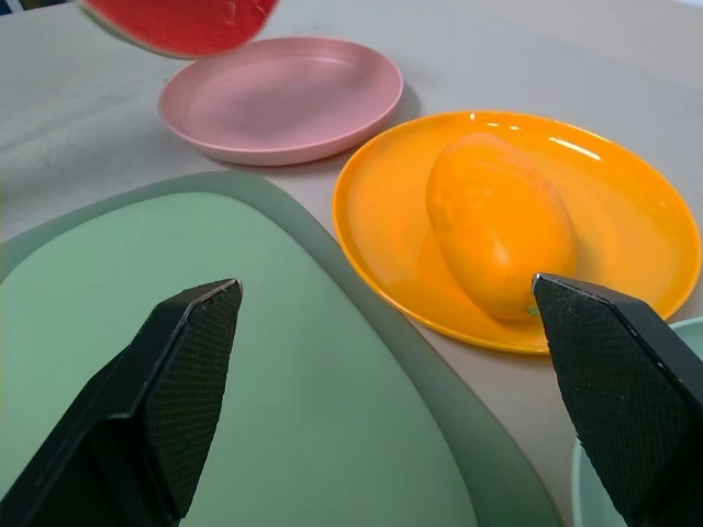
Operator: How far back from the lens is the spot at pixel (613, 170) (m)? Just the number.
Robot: 0.266
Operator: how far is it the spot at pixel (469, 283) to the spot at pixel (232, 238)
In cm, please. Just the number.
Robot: 13.6
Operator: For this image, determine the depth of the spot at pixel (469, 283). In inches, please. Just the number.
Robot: 8.0
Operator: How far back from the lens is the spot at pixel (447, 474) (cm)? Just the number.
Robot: 16.1
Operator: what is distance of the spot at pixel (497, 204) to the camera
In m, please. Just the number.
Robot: 0.198
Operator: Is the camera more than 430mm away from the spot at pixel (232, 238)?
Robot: Nope
